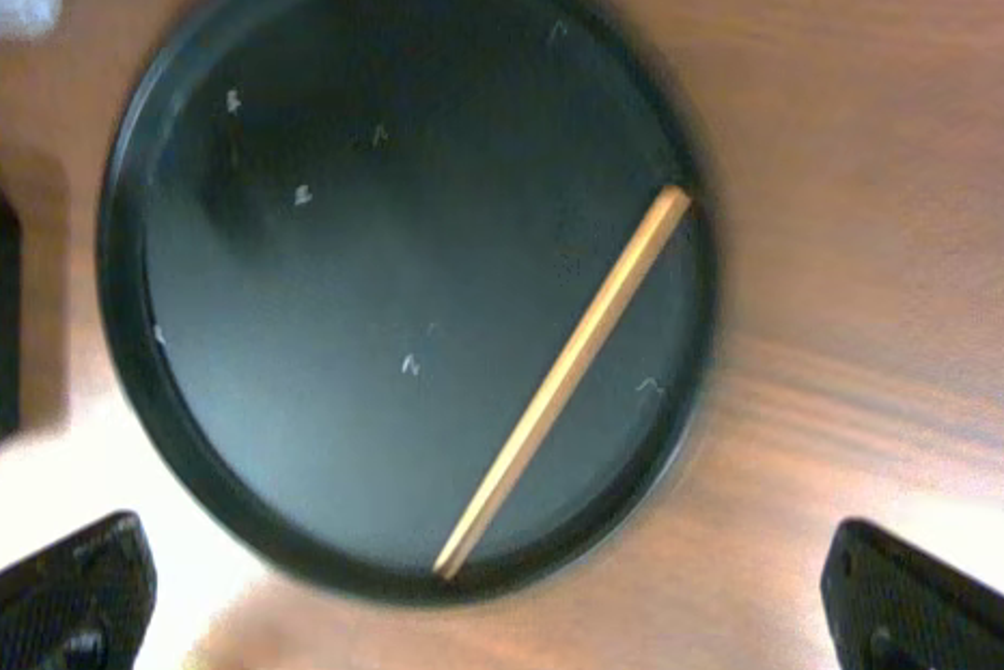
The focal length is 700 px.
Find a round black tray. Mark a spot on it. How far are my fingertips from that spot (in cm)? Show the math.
Where the fingertips would meet: pixel (477, 551), depth ≈ 9.5 cm
Round black tray: pixel (406, 145), depth ≈ 37.8 cm
Ahead = object depth − fingertip depth = 37.8 − 9.5 = 28.3 cm
Right of the fingertips ≈ -3.9 cm
Down from the fingertips ≈ -11.5 cm
Total distance = √(ahead² + right² + down²) = √(28.3² + (-3.9)² + (-11.5)²) = 30.8 cm
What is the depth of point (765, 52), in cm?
31.9
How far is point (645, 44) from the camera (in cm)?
33.5
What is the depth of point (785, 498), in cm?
33.7
